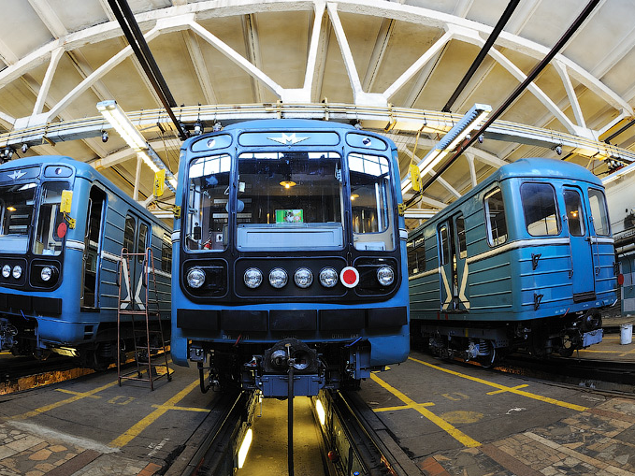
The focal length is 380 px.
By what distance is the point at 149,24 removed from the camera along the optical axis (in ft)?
32.4

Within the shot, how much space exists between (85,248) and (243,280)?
12.0ft

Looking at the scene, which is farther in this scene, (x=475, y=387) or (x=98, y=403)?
(x=475, y=387)

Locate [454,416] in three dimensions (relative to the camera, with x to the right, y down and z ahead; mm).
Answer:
(1487, 1961, 4358)

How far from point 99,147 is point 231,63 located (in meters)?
6.24

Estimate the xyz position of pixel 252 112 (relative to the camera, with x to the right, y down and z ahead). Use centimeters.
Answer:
(-151, -289, 846)

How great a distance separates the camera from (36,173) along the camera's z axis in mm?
5374

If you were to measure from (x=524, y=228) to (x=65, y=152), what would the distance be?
15.0m

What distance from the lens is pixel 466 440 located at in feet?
11.7

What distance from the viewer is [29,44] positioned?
1010 centimetres

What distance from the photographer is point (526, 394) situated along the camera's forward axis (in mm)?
5162

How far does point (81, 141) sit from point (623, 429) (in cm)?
1564

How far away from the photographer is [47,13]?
950 cm

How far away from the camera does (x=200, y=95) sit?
41.7ft

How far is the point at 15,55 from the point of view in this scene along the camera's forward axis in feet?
33.5

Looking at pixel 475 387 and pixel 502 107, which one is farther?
pixel 502 107

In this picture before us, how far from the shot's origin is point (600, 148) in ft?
33.8

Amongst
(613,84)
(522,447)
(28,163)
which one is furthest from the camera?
(613,84)

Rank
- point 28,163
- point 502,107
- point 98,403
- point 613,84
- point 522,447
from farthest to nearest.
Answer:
point 613,84 > point 502,107 > point 28,163 > point 98,403 > point 522,447

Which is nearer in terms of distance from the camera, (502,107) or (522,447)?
(522,447)

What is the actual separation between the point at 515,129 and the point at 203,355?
31.0 ft

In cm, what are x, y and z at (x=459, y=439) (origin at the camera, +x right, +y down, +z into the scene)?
(127, 184, 362)

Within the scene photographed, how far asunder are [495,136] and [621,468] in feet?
27.5
